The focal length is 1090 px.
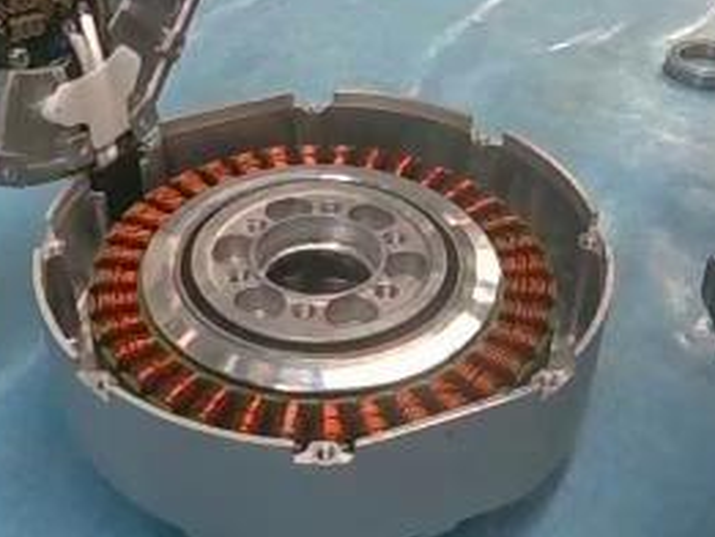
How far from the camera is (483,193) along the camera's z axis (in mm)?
203

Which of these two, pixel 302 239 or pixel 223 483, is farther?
pixel 302 239

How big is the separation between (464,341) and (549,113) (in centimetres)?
12.3

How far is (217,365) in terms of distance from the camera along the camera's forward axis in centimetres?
16.2

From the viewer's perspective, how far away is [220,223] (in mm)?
187

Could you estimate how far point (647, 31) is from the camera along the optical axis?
12.36 inches

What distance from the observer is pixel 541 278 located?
18.4cm

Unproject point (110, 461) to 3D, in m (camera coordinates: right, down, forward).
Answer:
(-0.037, 0.029, 0.159)

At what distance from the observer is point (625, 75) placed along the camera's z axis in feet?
0.957

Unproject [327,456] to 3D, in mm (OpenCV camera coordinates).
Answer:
(-4, 25, 148)

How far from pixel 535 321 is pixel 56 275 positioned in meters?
0.078

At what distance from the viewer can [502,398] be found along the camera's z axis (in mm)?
152

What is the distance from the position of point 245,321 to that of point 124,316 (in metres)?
0.020

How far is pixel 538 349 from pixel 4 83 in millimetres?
98

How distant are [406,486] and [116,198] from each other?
0.079 metres

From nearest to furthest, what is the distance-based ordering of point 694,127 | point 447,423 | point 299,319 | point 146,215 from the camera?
point 447,423, point 299,319, point 146,215, point 694,127

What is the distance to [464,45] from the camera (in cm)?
30.6

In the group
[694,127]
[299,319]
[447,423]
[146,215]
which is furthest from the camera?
[694,127]

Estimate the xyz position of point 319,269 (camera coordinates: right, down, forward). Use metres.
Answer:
(-0.007, 0.000, 0.189)

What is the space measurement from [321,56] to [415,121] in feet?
0.321

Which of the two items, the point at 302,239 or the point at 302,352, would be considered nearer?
the point at 302,352

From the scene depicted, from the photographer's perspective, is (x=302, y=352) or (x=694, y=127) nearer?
(x=302, y=352)

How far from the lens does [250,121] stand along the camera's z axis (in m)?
0.209
